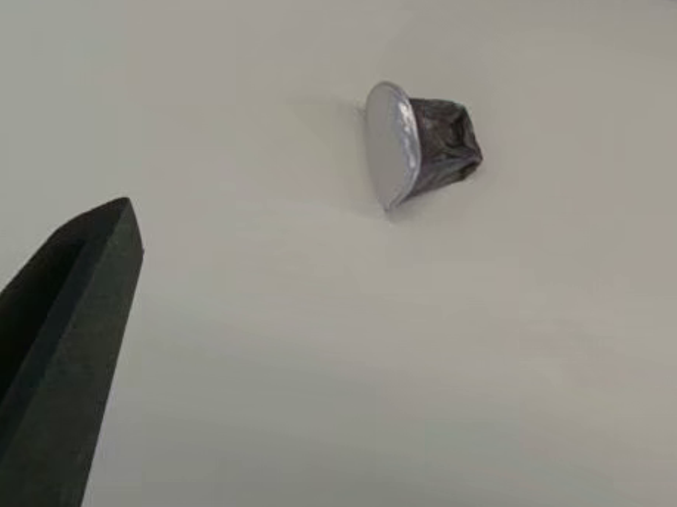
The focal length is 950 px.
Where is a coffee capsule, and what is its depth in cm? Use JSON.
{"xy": [419, 142], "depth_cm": 26.0}
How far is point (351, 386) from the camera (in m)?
0.277
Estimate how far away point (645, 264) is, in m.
0.281
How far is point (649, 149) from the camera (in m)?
0.287
